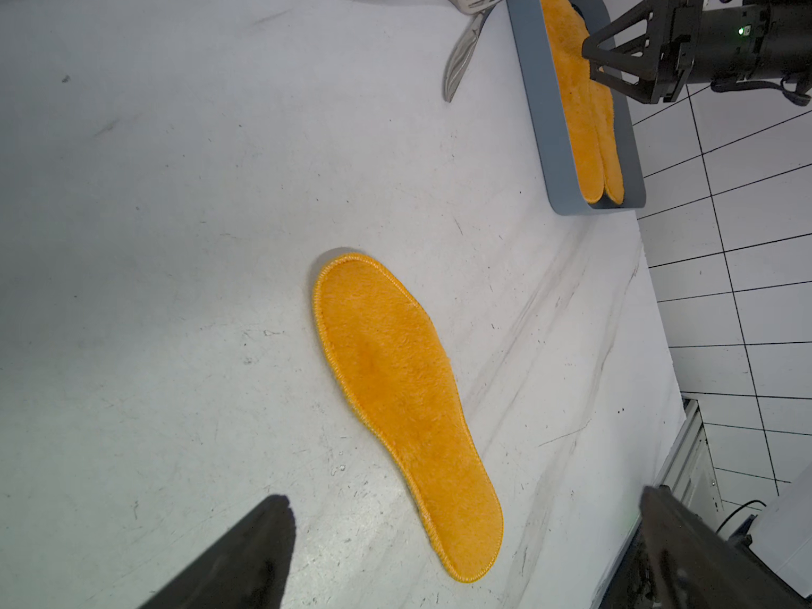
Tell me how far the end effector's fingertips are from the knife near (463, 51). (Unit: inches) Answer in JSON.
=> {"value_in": 14.2}
